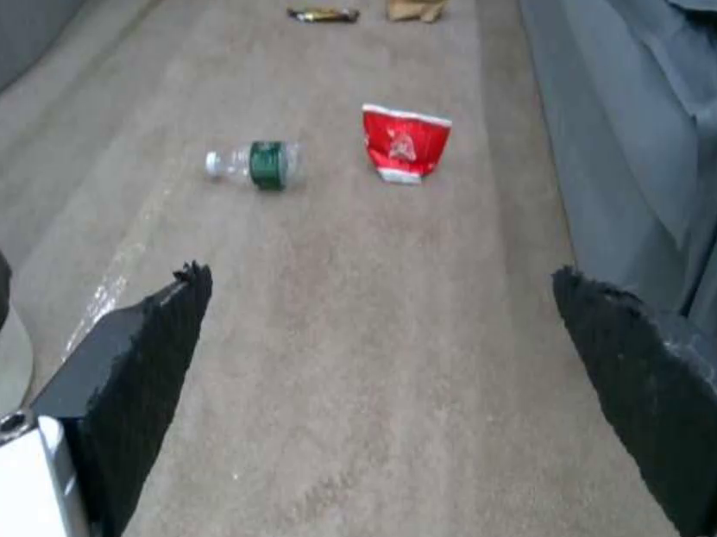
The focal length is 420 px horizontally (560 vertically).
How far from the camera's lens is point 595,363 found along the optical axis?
0.109 metres

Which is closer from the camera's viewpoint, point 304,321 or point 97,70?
point 304,321

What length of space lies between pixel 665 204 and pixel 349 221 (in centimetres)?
44.1

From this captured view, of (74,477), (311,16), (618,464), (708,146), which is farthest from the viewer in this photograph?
(311,16)

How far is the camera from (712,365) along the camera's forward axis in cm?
8.1

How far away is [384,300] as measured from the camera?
0.636 metres

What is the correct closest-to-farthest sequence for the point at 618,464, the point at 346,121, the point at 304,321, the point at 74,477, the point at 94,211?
the point at 74,477
the point at 618,464
the point at 304,321
the point at 94,211
the point at 346,121

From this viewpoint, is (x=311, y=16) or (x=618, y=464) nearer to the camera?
(x=618, y=464)

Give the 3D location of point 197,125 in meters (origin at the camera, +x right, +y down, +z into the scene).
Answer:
(-0.343, -0.228, 0.896)

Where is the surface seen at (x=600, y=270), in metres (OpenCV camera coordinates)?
(0.341, 0.002, 0.600)

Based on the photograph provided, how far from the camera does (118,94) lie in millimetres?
963

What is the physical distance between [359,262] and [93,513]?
0.613 metres

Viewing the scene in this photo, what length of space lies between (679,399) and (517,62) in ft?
3.702

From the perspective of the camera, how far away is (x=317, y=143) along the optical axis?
863 mm

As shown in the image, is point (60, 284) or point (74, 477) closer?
point (74, 477)

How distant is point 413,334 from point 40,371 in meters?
0.509

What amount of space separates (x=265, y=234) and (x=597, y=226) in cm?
51.0

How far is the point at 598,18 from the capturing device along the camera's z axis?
0.645 meters

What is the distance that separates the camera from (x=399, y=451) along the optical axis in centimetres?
50.5

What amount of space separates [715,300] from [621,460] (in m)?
0.175

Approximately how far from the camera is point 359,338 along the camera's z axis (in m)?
0.597

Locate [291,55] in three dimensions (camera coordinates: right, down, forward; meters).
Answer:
(-0.172, -0.406, 1.081)

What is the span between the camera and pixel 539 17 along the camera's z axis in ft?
3.251
